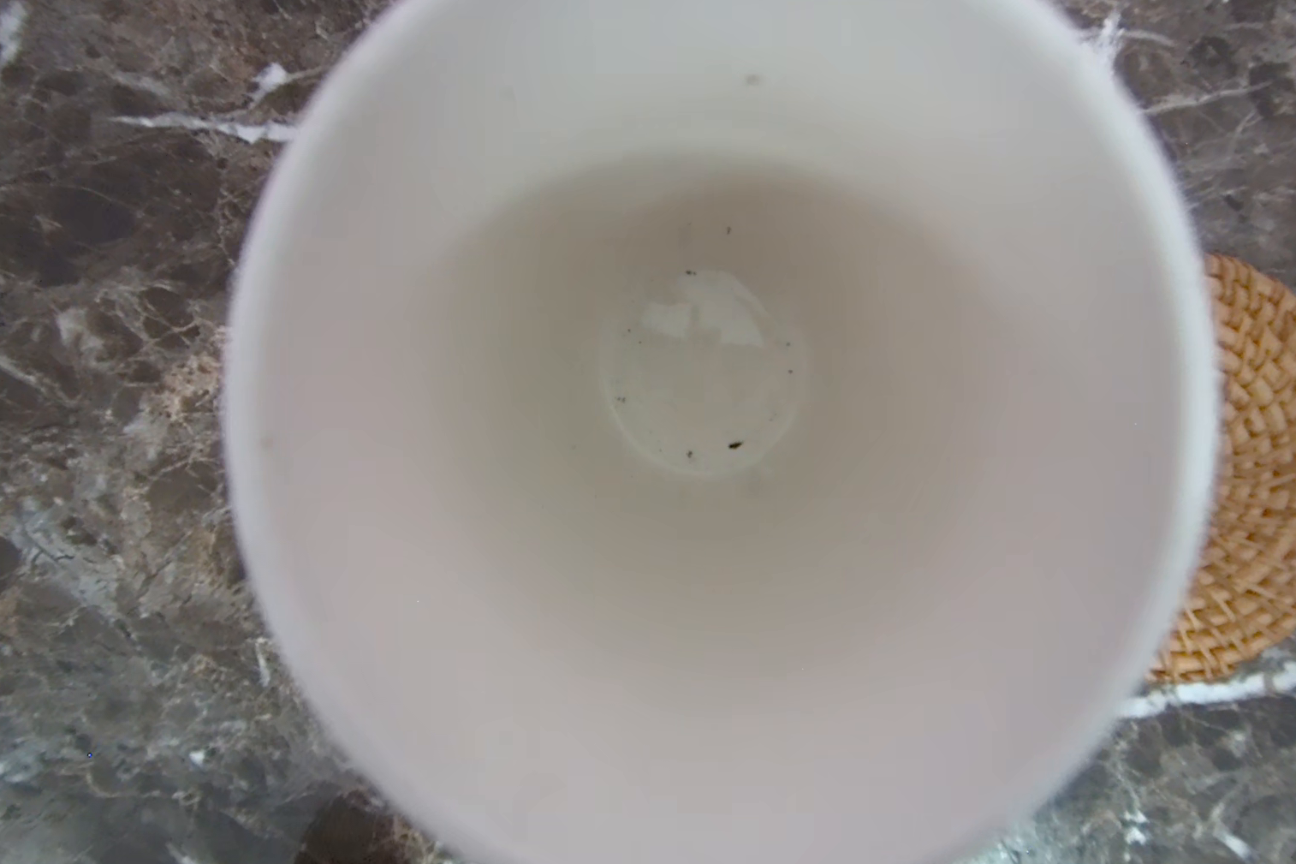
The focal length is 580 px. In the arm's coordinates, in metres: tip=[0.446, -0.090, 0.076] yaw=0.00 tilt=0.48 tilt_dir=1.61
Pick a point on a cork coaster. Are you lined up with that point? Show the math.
Cork coaster: pixel (1295, 443)
Going straight down, the gripper lands at: (682, 592)
Gap right in the picture: about 0.163 m
Gap up in the picture: about 0.039 m
Picture right, in the arm's axes = (cos(yaw), sin(yaw)) = (cos(0.00), sin(0.00)) = (1.000, 0.000)
Picture up, in the arm's axes = (-sin(yaw), cos(yaw)) = (0.000, 1.000)
Move = gap right * picture right + gap up * picture up = 0.163 * (1.000, 0.000) + 0.039 * (0.000, 1.000) = (0.163, 0.039) m
New position = tip + move = (0.446, -0.090) + (0.163, 0.039) = (0.609, -0.051) m
Length of the move = sqrt(0.163^2 + 0.039^2) = 0.168 m
Lined up (within 0.02 m)? 0.168 >= 0.02, so no
